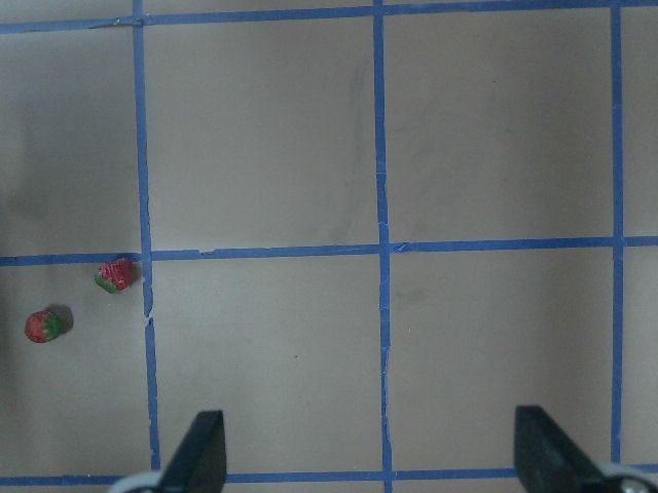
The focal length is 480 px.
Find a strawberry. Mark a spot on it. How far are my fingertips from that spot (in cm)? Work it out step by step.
Where the fingertips would meet: pixel (366, 419), depth ~ 16.0 cm
Strawberry: pixel (113, 277), depth ~ 46.1 cm
Ahead = object depth - fingertip depth = 46.1 - 16.0 = 30.1 cm
Right of the fingertips ~ -22.2 cm
Down from the fingertips ~ -2.9 cm
Straight-line distance = sqrt(ahead**2 + right**2 + down**2) = sqrt(30.1**2 + (-22.2)**2 + (-2.9)**2) = 37.5 cm
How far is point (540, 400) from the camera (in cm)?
49.1
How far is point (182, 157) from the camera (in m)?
0.484
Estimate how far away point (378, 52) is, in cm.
47.6
